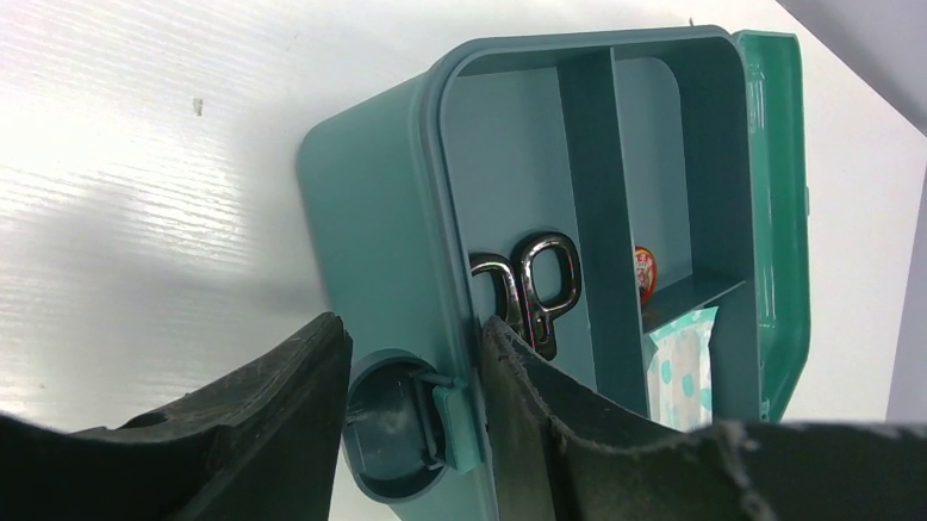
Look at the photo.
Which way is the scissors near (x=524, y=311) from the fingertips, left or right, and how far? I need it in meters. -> right 0.040
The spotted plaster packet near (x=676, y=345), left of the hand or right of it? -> right
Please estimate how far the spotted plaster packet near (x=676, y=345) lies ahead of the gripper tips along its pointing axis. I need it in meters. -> 0.040
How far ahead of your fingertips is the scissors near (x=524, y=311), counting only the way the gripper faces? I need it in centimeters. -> 2.7
